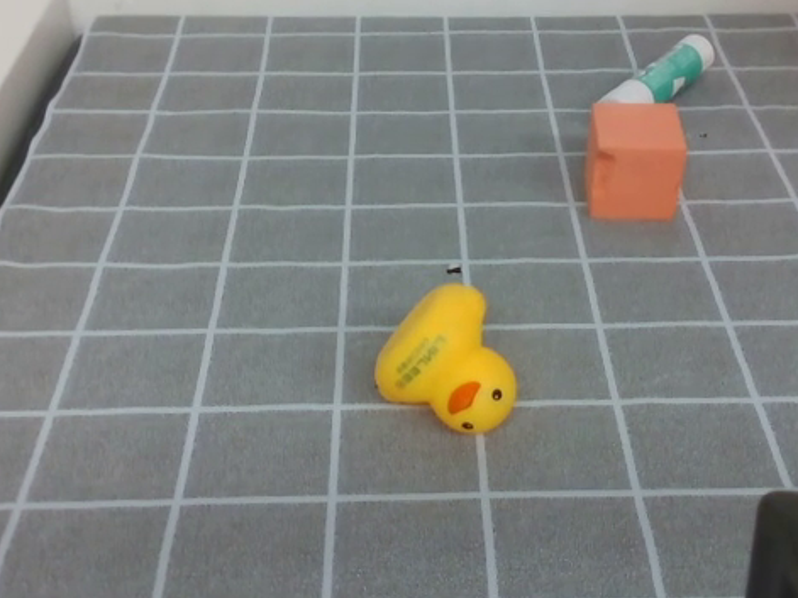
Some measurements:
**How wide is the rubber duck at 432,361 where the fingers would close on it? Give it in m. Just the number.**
0.04

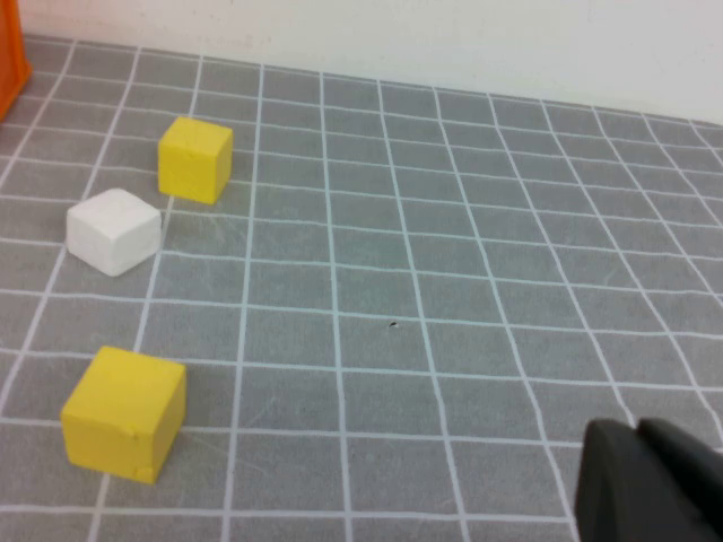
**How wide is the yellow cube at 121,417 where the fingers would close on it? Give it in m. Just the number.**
0.05

